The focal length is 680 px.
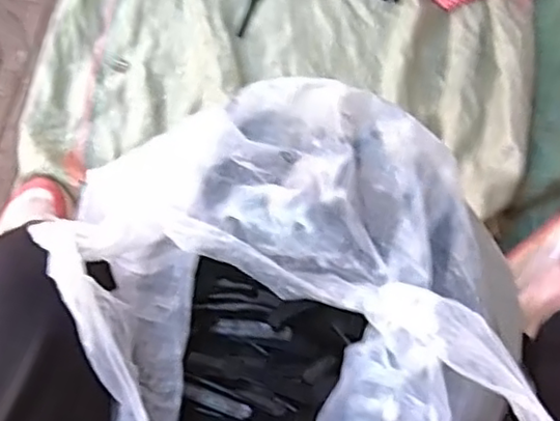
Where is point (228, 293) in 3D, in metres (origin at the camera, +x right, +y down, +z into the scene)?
(-0.037, 0.060, 0.490)

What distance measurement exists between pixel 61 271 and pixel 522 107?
0.665 metres

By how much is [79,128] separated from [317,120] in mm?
526

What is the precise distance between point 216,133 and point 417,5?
62.6cm

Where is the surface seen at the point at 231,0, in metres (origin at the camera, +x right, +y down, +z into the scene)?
(-0.071, -0.311, 1.010)

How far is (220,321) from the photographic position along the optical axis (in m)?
0.501

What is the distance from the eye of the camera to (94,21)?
39.55 inches

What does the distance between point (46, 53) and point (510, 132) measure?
2.126ft

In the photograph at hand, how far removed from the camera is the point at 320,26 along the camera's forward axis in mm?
1007

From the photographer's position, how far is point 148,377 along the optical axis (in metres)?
0.452

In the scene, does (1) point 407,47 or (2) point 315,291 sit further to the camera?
(1) point 407,47

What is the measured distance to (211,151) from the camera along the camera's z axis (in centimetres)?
47.3

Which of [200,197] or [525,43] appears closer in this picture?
[200,197]

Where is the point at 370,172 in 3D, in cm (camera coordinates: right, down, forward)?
(6.4, -2.7, 47.6)

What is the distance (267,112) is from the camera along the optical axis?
1.725 feet

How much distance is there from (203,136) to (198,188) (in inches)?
1.42

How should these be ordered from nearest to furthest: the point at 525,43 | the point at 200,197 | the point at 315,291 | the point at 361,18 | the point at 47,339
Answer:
the point at 47,339
the point at 315,291
the point at 200,197
the point at 525,43
the point at 361,18

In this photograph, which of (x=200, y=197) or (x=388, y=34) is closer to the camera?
(x=200, y=197)

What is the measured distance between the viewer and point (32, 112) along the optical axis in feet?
3.074

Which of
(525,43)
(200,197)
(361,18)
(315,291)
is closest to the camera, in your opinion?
(315,291)

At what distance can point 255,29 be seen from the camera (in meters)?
1.003

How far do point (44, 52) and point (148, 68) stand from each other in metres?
0.152

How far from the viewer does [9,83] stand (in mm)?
968
